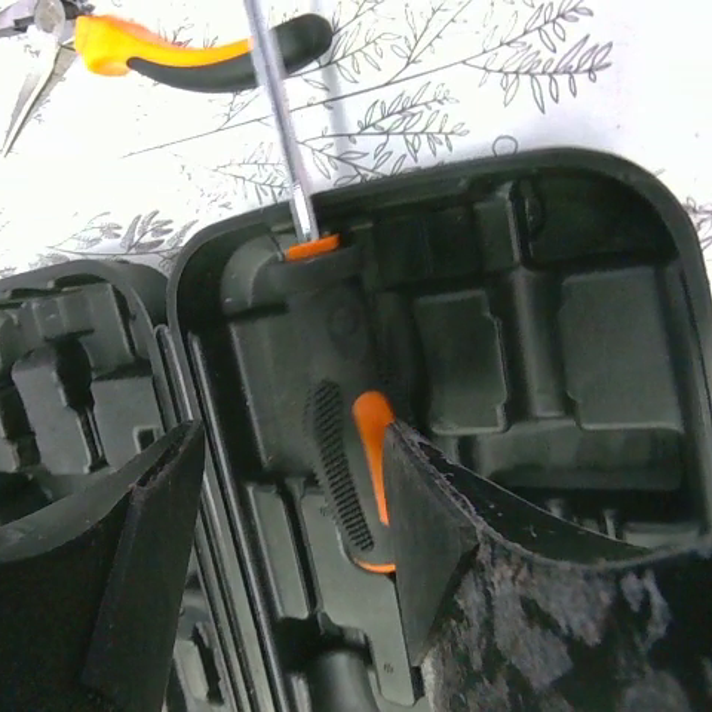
[request] Is the case at (534, 282) farther from the right or left edge of the photo?
[reply] left
[request] If we cropped this photo down to only its left half, would the part of the case at (534, 282) still be in it?
[reply] no
